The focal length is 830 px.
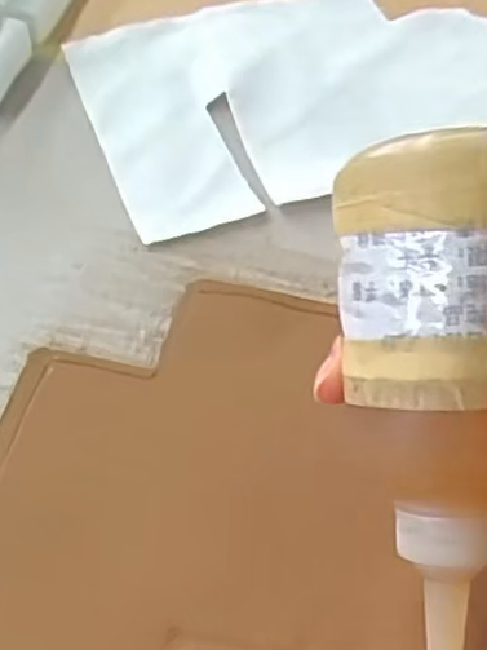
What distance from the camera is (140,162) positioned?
434mm

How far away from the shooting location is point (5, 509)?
0.295m

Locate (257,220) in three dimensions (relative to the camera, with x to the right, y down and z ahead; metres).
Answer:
(0.005, -0.047, 0.400)

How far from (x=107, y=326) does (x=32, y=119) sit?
149 mm

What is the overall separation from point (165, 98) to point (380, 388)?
11.16 inches

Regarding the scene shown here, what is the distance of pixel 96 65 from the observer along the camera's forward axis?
0.474m

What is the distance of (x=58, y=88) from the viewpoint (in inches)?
18.25

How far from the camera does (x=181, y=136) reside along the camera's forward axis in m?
0.445

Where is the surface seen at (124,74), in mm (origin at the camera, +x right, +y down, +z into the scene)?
(-65, -132, 467)

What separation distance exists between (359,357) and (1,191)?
9.59 inches

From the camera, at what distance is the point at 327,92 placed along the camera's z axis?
456 millimetres

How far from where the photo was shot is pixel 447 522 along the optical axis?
0.759ft

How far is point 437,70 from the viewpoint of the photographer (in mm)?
464

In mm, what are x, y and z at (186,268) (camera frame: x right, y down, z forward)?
(-27, -24, 382)

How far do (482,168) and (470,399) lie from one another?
0.182ft

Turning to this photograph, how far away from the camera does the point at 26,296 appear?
0.366 metres

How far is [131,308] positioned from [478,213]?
0.188 m
